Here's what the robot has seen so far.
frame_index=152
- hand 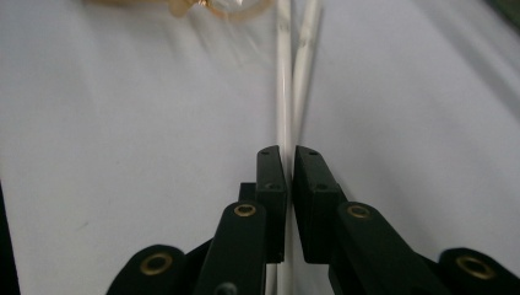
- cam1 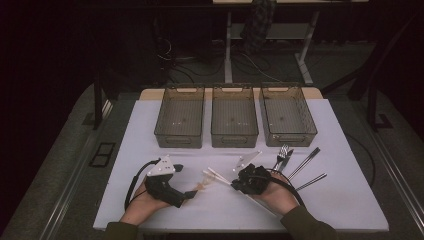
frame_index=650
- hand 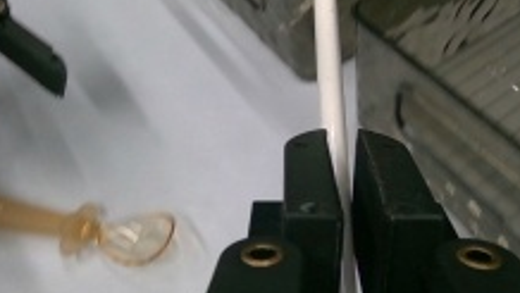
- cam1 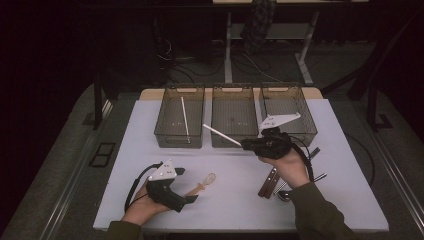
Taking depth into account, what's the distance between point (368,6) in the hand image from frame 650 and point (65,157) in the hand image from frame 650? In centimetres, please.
About 18.3 cm.
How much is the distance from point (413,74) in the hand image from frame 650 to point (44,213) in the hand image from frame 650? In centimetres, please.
About 18.6 cm.
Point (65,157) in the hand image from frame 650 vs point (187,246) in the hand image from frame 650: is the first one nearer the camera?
No.
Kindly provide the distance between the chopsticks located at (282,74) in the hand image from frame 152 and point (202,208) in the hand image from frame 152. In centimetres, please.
About 7.6 cm.
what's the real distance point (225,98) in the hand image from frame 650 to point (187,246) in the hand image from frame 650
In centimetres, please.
About 9.1 cm.
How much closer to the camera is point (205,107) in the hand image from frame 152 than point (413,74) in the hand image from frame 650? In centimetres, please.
6.0 cm.
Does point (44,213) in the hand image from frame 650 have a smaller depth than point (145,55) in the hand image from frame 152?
No.
